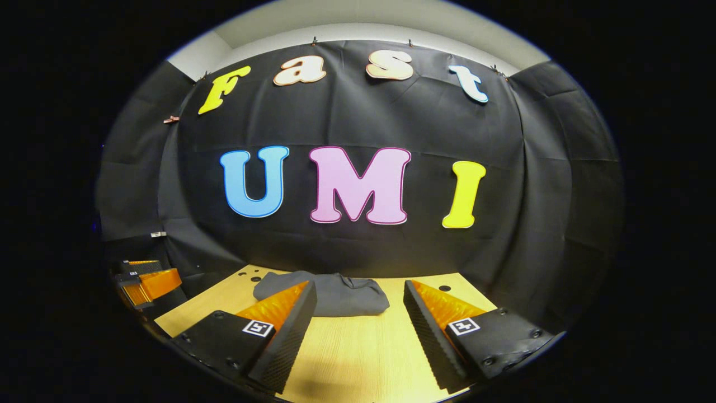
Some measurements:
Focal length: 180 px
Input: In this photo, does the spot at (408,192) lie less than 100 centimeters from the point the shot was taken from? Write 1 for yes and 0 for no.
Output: 1
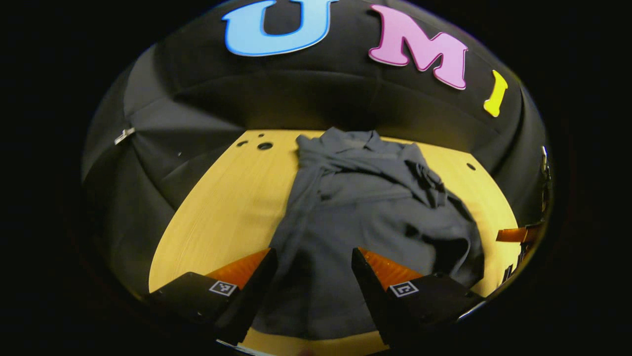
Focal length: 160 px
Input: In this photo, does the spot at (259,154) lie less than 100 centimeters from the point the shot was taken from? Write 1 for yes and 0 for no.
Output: 1
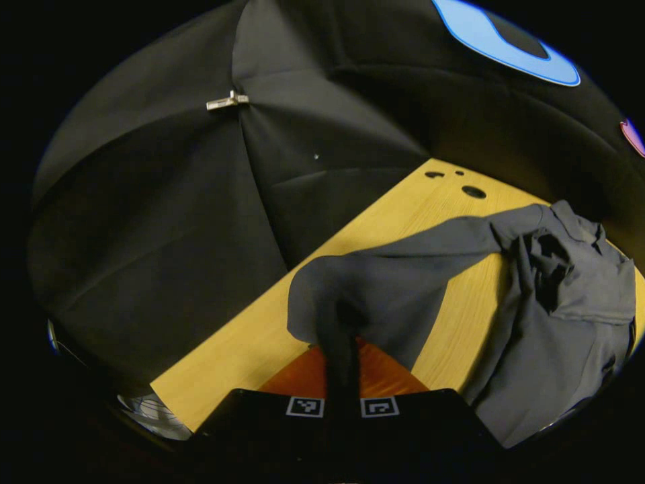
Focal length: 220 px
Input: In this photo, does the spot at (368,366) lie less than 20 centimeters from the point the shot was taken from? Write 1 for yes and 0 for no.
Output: 1
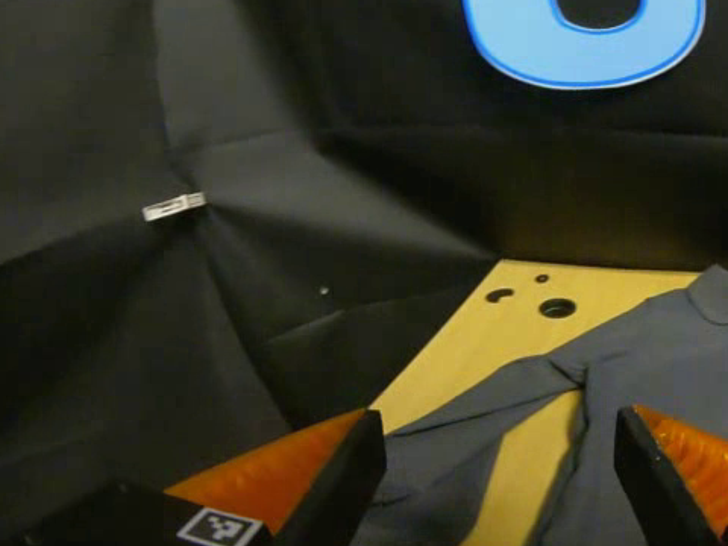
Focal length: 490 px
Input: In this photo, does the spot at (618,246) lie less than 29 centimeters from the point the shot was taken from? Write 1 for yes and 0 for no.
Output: 0
